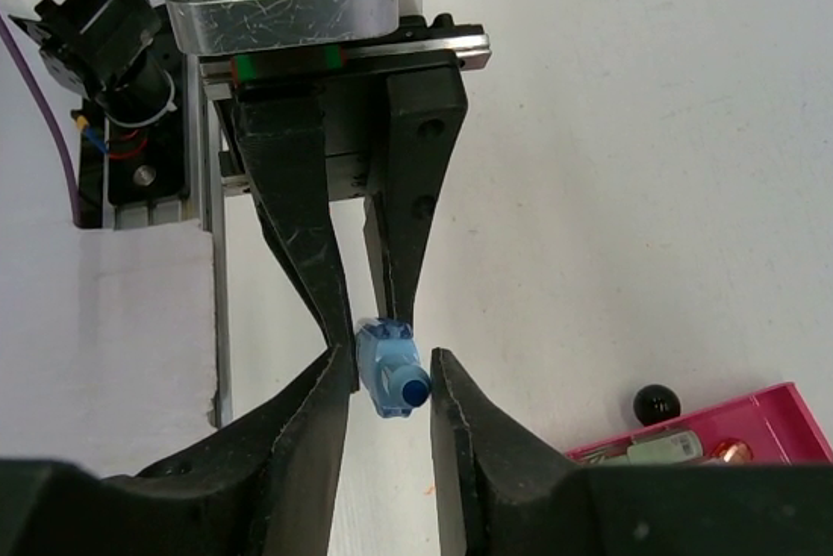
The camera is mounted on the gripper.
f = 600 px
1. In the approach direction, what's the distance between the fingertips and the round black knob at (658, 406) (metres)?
The round black knob at (658, 406): 0.109 metres.
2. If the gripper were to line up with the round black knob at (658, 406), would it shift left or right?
For the round black knob at (658, 406), it's right.
